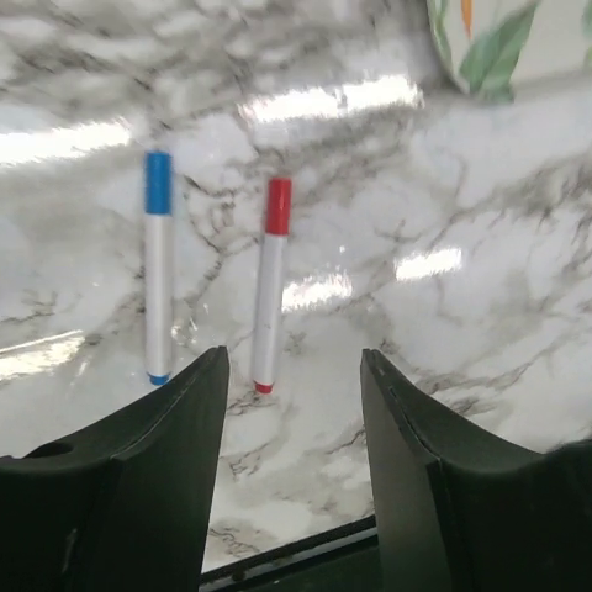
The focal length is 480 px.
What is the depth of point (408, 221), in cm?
28.9
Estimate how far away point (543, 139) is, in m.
0.300
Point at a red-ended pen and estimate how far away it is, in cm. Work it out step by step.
Position in the image: (280, 188)
Opposite edges: (262, 393), (279, 177)
Apparent size = √((279 − 262)² + (393 − 177)²) = 217 px
Actual size ≈ 12.3 cm
Depth = focal length × actual size ÷ apparent size = 480 × 12.3 ÷ 217 = 27.2 cm
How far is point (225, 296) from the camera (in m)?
0.270
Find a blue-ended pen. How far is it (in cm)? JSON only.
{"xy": [157, 160], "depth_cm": 23.6}
